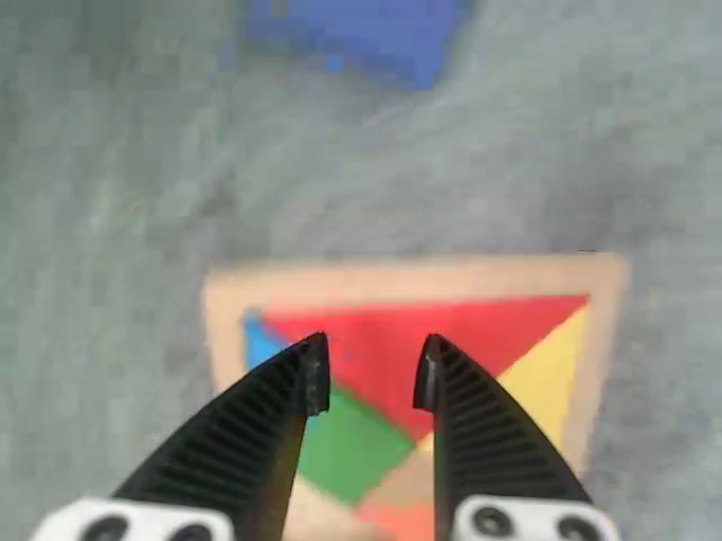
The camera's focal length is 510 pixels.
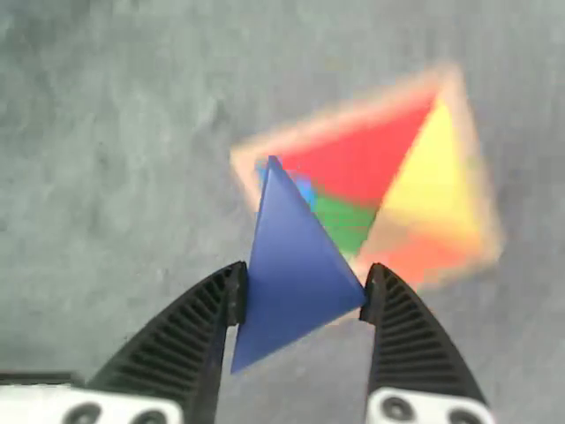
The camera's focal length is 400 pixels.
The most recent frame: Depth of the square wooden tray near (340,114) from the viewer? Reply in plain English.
The camera is separated from the square wooden tray near (340,114) by 0.203 m.

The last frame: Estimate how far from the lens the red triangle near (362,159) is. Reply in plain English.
The camera sees the red triangle near (362,159) at a depth of 0.206 m.

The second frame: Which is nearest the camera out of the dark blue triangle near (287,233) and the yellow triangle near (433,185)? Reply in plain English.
Checking the dark blue triangle near (287,233) against the yellow triangle near (433,185), the one with less depth is the dark blue triangle.

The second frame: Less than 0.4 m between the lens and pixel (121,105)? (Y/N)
Y

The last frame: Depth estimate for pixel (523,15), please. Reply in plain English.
From the lens, pixel (523,15) is about 0.196 m away.

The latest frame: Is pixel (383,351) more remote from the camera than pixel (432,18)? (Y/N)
N

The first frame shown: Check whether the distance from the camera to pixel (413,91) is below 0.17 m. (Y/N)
Y

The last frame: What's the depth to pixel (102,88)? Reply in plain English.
The distance from the camera to pixel (102,88) is 0.193 m.

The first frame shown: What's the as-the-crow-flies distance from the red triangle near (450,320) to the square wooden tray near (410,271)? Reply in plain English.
The real-world distance between the red triangle near (450,320) and the square wooden tray near (410,271) is approximately 0.020 m.

